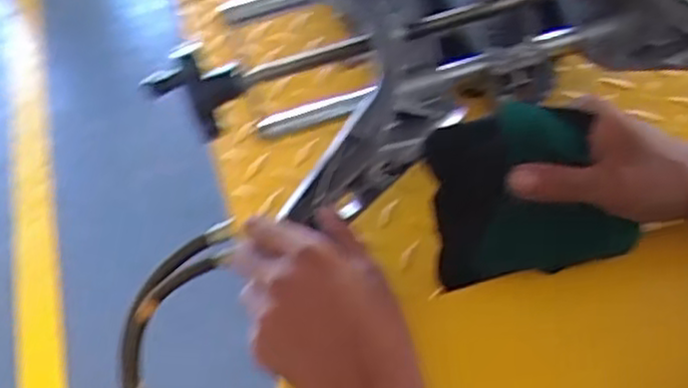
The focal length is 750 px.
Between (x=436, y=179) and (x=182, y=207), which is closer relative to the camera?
(x=436, y=179)

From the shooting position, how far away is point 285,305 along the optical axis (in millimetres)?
436

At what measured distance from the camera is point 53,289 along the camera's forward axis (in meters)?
2.14

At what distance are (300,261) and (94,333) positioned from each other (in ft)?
5.82

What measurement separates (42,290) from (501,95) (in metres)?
1.85

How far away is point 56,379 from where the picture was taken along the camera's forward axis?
205.5 centimetres

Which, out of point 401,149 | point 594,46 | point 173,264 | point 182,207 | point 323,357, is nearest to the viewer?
point 323,357

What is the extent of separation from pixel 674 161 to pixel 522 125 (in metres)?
0.10

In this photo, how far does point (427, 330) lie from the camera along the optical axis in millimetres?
497

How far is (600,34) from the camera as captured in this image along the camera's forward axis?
2.085 ft

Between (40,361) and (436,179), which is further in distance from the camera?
(40,361)

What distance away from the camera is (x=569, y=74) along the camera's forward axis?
0.69 meters

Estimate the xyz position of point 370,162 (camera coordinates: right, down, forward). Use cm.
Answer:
(1.9, -2.3, 54.3)

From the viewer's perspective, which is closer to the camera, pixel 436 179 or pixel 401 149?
pixel 436 179

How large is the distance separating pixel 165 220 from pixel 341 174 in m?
1.44

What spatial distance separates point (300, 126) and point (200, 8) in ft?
0.86

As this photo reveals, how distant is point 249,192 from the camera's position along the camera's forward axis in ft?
1.95

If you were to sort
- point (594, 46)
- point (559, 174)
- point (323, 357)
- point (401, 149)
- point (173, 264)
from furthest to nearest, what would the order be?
point (173, 264)
point (594, 46)
point (401, 149)
point (559, 174)
point (323, 357)

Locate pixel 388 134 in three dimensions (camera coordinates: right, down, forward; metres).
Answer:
(0.033, -0.044, 0.554)

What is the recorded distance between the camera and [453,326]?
500 mm

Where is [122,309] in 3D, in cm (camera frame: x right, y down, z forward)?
(-59.4, 31.0, 200.6)

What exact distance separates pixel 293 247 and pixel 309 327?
0.169ft

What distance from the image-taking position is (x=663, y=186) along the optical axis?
0.48 m
